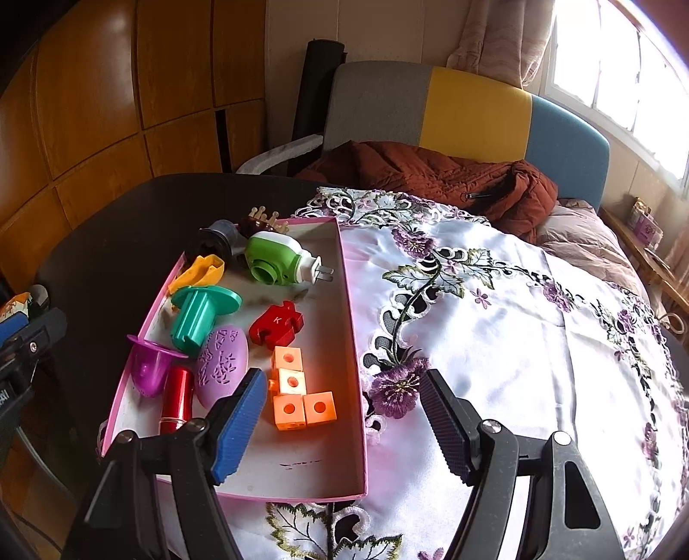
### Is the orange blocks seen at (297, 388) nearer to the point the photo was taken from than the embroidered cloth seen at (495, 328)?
yes

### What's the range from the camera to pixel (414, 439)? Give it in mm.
around 166 millimetres

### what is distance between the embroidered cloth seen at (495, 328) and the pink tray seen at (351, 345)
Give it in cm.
around 16.2 centimetres

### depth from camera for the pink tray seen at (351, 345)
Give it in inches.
around 7.7 inches

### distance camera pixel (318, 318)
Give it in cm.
around 24.2 centimetres

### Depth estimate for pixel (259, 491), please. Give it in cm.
around 13.4 centimetres

